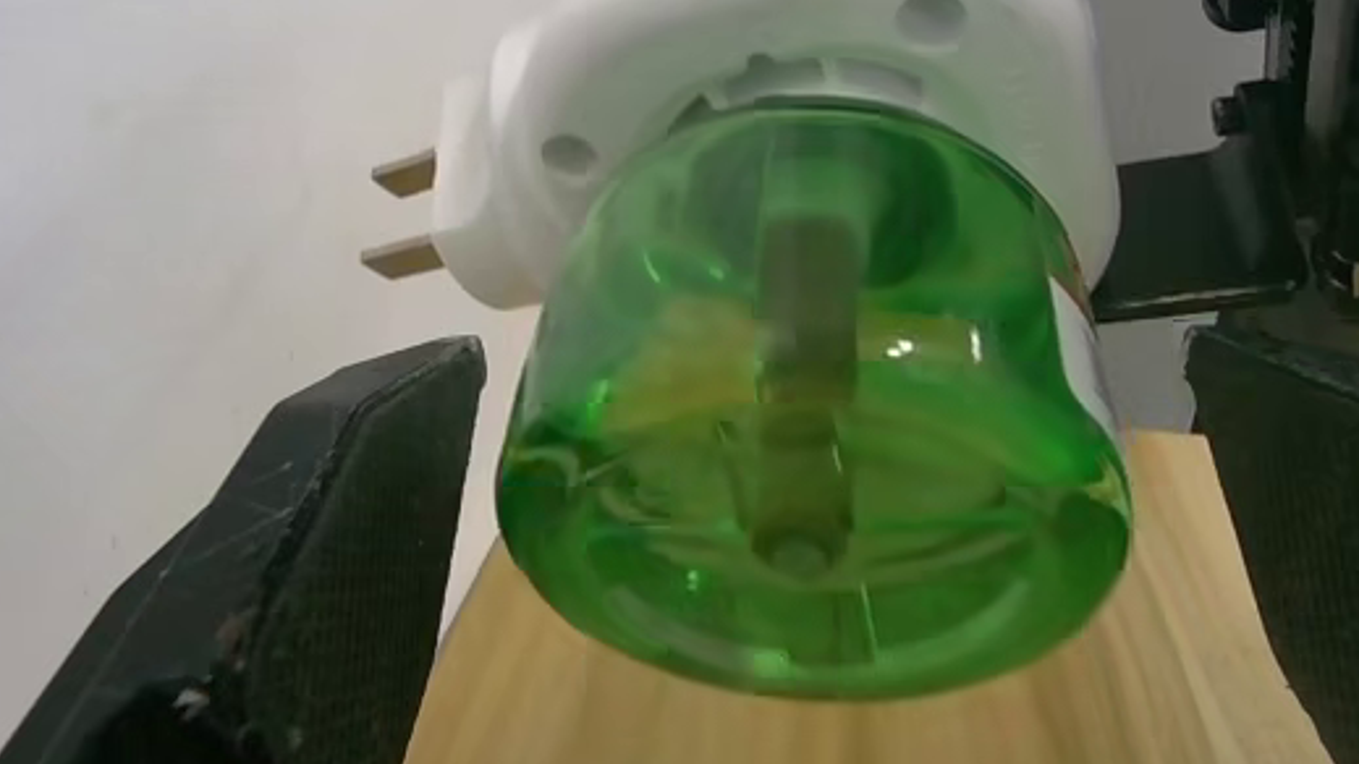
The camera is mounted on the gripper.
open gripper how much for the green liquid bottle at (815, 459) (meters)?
Looks like 0.042 m.
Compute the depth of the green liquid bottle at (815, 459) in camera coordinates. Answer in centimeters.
Maybe 7.4 cm.
